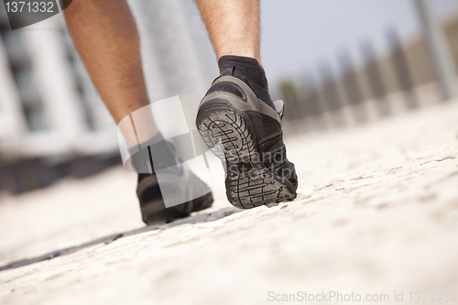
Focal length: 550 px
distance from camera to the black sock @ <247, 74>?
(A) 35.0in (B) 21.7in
A
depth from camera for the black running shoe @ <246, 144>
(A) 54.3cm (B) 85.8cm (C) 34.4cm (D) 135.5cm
B
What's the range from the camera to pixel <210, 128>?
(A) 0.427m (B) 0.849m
B
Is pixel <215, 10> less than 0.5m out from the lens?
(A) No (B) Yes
A
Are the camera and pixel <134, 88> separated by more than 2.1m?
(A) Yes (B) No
B
